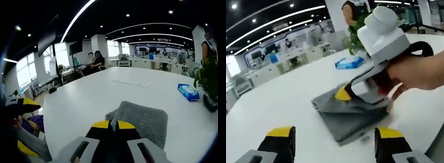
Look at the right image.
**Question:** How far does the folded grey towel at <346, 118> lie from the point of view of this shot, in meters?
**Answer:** ~0.296 meters

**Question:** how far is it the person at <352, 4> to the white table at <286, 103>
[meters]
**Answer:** ~1.607 meters

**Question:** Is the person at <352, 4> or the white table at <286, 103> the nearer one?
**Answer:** the white table

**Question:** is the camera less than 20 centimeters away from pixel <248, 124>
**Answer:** nope

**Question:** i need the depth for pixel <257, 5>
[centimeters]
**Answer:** ~241.0 centimeters

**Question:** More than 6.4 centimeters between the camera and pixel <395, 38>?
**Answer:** yep

